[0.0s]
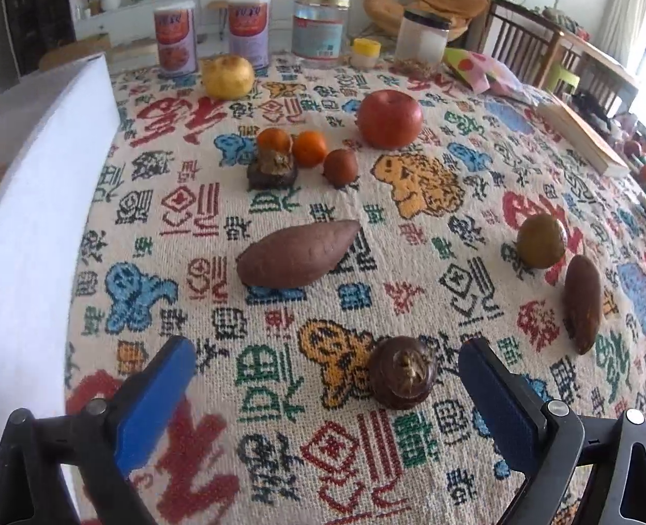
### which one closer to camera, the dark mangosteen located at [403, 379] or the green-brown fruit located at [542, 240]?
The dark mangosteen

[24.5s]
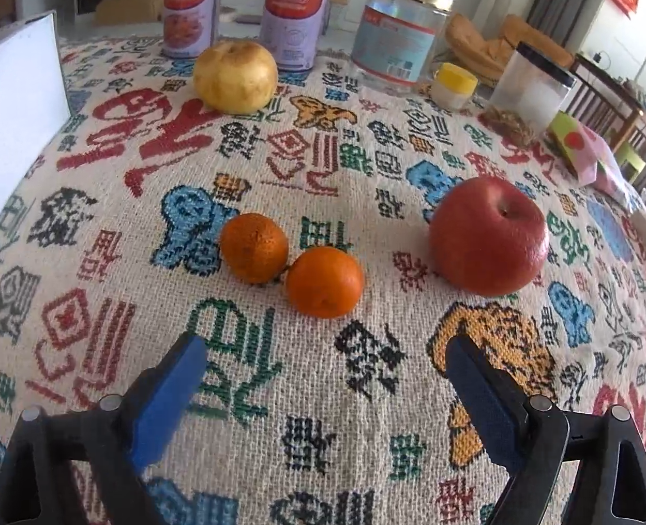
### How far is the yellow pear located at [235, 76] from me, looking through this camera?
Approximately 0.184 m

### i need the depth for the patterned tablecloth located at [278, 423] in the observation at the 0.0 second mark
Approximately 0.159 m

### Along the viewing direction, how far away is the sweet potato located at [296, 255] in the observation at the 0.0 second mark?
Approximately 0.189 m

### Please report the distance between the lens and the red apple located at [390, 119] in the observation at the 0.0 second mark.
Approximately 0.275 m

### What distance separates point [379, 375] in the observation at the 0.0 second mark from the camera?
Approximately 0.162 m

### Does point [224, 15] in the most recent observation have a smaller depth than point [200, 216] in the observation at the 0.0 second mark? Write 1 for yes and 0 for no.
0

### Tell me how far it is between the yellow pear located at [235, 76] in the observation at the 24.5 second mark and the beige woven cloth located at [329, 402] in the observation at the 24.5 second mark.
Approximately 0.202 m

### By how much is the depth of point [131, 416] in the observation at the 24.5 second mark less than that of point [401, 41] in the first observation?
0.366 m

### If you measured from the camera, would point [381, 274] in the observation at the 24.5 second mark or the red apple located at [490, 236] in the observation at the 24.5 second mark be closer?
The red apple located at [490, 236] in the observation at the 24.5 second mark

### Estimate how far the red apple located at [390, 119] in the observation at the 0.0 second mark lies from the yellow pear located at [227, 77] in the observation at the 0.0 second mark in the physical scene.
Approximately 0.197 m

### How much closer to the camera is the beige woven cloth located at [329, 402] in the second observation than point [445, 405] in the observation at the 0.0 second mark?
0.048 m

